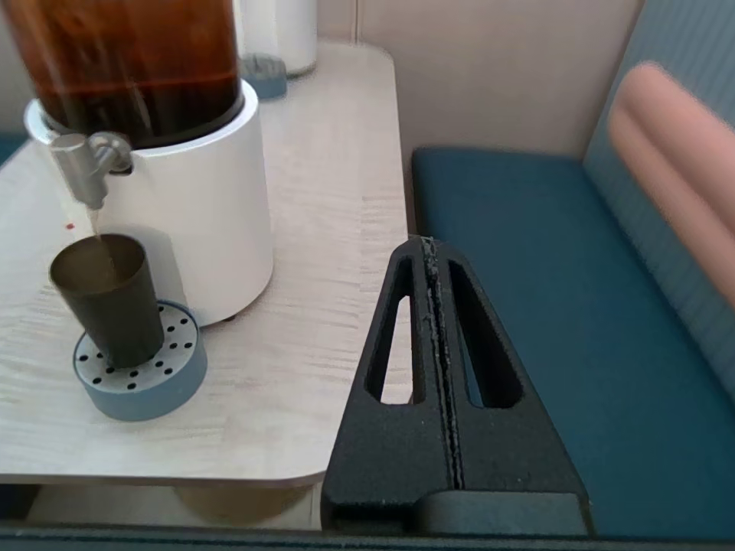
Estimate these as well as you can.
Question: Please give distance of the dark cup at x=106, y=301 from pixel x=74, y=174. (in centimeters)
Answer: 11cm

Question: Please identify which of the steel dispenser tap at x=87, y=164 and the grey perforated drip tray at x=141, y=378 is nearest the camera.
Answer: the steel dispenser tap

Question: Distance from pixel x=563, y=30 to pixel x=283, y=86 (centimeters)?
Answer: 83cm

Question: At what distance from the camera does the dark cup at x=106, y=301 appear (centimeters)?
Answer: 42cm

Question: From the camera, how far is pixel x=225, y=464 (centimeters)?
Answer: 46cm

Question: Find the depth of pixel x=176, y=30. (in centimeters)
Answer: 39cm

